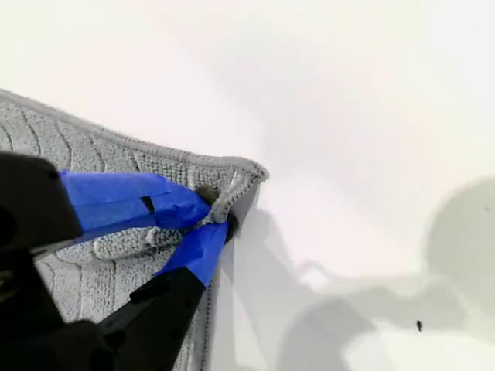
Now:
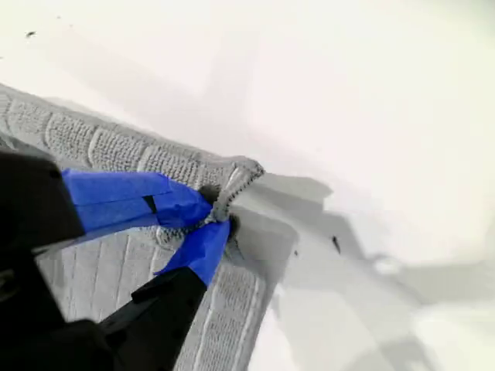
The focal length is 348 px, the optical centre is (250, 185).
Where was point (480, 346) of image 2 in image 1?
out of view
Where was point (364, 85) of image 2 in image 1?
out of view
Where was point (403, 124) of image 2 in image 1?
out of view
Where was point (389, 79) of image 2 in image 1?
out of view
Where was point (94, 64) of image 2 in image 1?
out of view
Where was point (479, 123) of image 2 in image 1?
out of view
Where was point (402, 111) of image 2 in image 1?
out of view
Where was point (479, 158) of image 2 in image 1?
out of view
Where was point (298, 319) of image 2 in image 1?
out of view
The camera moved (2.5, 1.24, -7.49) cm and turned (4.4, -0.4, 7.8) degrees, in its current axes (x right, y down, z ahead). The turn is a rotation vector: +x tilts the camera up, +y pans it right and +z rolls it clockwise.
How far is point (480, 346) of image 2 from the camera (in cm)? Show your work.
In image 1: out of view, so can't triangulate
Estimated depth ~ 15.3 cm
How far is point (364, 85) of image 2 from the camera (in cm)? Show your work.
In image 1: out of view, so can't triangulate
Estimated depth ~ 15.4 cm
